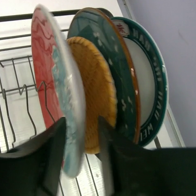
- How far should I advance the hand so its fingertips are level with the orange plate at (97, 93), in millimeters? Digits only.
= 54
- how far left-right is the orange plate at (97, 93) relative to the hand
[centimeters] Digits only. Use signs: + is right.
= +1.7
